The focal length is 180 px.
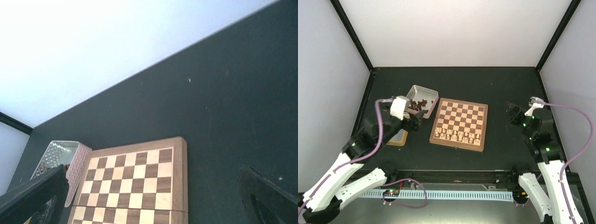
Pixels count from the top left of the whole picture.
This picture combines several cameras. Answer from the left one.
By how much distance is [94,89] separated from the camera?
76.4 centimetres

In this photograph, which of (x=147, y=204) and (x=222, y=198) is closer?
(x=222, y=198)

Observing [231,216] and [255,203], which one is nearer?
[255,203]

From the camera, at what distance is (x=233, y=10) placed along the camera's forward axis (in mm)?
541

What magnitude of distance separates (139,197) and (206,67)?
0.364 metres

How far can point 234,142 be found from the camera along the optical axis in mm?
349

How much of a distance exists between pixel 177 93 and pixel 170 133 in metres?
0.120

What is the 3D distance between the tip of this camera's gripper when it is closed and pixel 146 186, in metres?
0.298

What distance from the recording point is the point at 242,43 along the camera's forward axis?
47.3 centimetres

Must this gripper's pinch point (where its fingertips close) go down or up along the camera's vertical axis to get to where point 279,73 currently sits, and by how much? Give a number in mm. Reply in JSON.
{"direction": "up", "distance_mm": 113}

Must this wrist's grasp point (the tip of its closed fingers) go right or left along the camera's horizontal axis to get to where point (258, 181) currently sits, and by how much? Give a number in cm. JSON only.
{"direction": "right", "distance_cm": 4.4}

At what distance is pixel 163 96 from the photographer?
20.58 inches

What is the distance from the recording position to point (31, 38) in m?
0.578

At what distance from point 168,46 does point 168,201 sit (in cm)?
48.6

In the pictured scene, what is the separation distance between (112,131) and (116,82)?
252 mm

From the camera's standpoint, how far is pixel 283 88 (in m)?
0.354

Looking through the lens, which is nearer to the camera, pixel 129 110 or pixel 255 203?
pixel 255 203

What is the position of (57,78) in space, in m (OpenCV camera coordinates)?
(-0.352, -0.134, 0.709)

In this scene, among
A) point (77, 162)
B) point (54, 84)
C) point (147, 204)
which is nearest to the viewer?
point (147, 204)

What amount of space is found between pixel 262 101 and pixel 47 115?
88.5 centimetres

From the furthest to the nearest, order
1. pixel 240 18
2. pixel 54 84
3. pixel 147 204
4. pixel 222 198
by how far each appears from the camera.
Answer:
1. pixel 54 84
2. pixel 240 18
3. pixel 147 204
4. pixel 222 198

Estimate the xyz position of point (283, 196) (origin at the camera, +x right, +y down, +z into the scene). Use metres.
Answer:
(0.047, 0.029, 0.063)

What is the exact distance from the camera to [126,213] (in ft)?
1.184

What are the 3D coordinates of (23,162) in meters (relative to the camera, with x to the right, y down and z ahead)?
(-0.524, 0.212, 0.764)

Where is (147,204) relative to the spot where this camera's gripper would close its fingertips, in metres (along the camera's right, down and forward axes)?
(-0.002, 0.142, 0.253)

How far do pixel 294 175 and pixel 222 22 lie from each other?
0.478 meters

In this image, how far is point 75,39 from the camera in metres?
0.590
